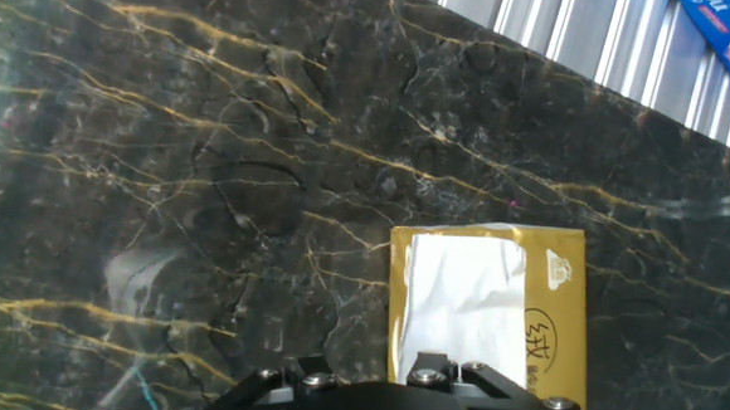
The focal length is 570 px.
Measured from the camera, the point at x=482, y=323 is 0.263 metres away.
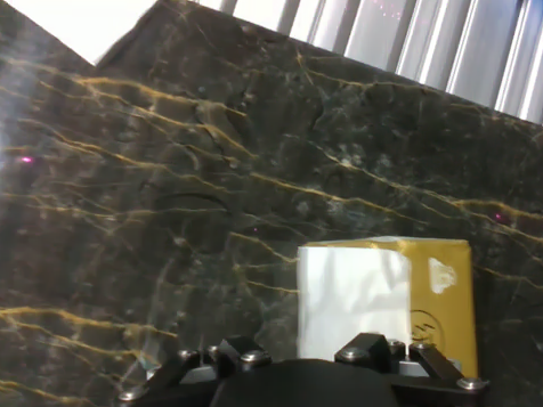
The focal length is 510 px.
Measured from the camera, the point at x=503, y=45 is 0.362 metres away.
